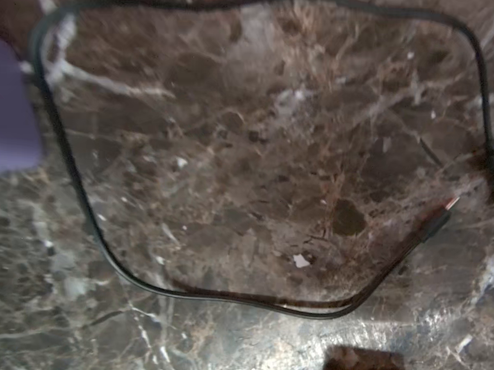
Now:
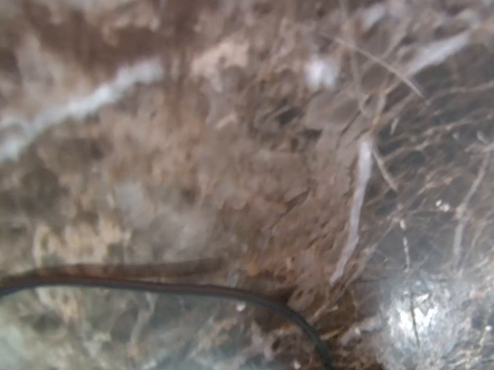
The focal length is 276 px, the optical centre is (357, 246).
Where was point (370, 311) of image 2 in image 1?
[493, 88]
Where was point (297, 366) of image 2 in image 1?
[433, 116]
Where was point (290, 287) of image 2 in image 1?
[445, 51]
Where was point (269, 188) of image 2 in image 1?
out of view
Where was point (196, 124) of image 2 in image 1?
out of view
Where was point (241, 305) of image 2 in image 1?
[411, 55]
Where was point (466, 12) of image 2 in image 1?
out of view
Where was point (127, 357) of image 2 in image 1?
[330, 70]
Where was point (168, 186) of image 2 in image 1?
out of view
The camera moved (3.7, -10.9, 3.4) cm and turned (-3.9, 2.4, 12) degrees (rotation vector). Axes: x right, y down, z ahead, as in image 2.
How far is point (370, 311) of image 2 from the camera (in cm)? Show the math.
Same point in image 1: (493, 88)
Lens distortion: small, but non-square pixels can throw off triangulation
Estimated depth ≈ 9.2 cm
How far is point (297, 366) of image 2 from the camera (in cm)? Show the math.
Same point in image 1: (433, 116)
Lens distortion: small, but non-square pixels can throw off triangulation
Estimated depth ≈ 9.2 cm
